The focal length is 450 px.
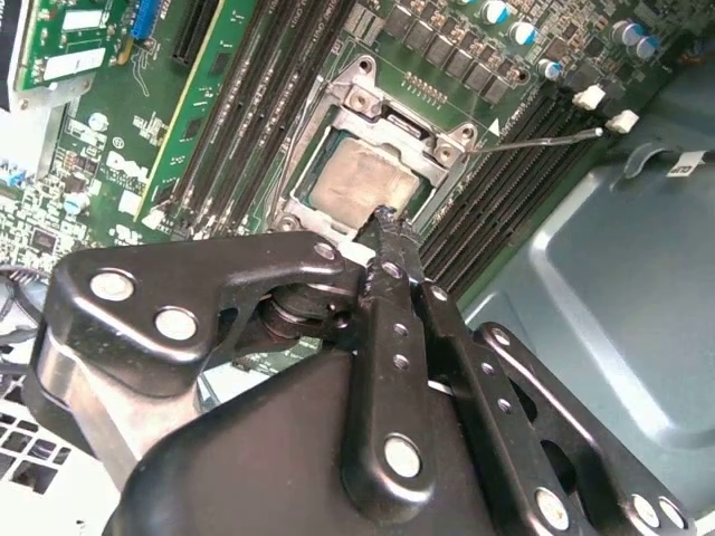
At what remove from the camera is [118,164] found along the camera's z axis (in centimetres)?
21.2

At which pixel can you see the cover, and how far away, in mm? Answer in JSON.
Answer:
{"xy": [408, 125], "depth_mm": 200}

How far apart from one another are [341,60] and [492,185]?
0.305 ft

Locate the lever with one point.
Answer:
(570,140)

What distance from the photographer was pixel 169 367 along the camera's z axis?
2.55 inches

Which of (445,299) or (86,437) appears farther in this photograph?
(445,299)

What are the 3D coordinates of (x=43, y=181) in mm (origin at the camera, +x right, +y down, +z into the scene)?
(-154, -42, 216)

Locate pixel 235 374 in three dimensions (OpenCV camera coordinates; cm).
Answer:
(-8.1, 7.3, 29.9)

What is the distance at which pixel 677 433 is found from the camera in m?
0.132

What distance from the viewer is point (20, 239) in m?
0.233

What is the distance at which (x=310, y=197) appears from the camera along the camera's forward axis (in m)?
0.215

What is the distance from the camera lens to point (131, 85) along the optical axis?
193 mm

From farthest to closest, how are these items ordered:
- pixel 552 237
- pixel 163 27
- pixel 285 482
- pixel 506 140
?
1. pixel 552 237
2. pixel 506 140
3. pixel 163 27
4. pixel 285 482

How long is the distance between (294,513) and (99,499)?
0.218m

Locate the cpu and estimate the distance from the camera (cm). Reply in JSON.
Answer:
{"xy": [363, 184], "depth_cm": 21.1}

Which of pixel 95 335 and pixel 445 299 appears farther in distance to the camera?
pixel 445 299

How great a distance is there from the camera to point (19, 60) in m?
0.123

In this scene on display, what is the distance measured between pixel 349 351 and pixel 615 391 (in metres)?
0.116

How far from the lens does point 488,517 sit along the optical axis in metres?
0.068

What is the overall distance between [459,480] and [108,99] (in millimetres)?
209
